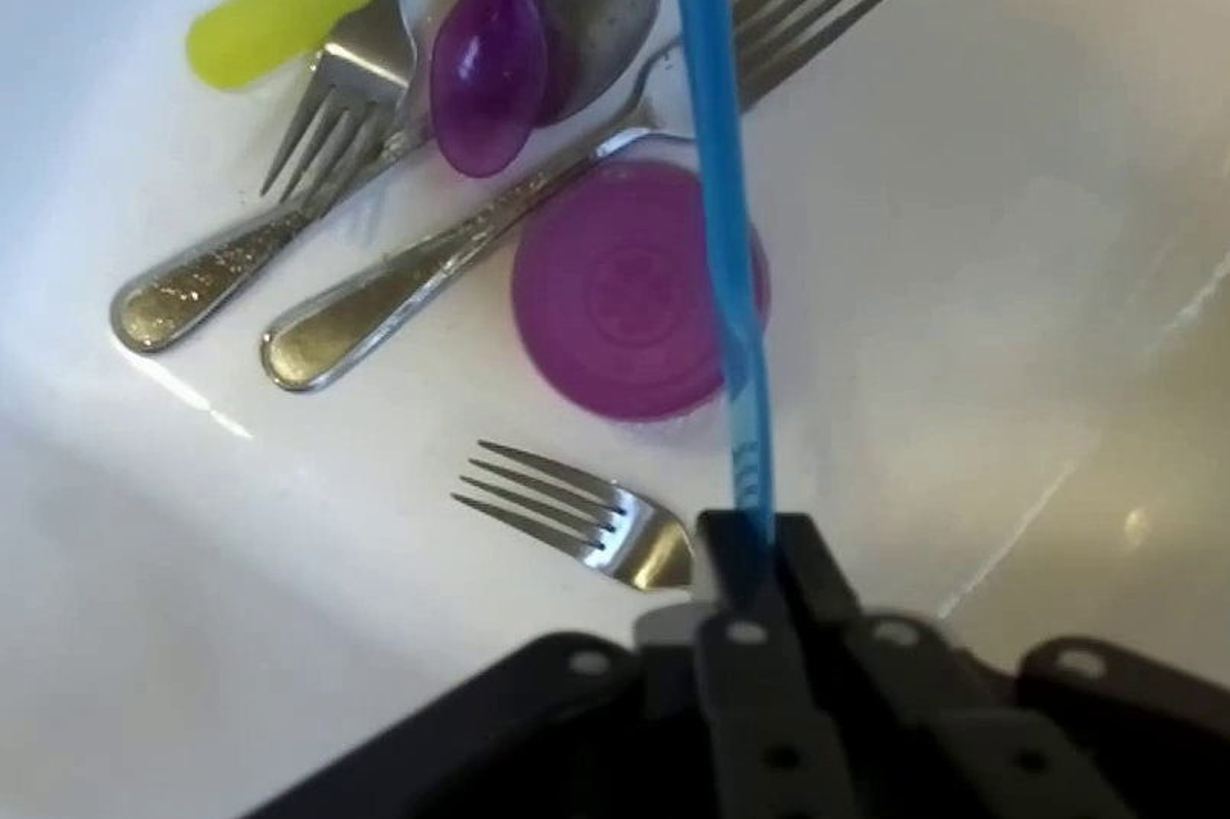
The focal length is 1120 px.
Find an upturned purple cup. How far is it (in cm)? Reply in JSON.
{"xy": [607, 294], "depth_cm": 25.7}
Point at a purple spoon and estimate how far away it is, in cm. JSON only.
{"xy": [489, 74], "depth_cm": 31.9}
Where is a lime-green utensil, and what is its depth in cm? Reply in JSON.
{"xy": [265, 35], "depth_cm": 33.0}
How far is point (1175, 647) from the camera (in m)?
0.342
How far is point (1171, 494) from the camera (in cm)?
33.7
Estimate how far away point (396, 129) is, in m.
0.332
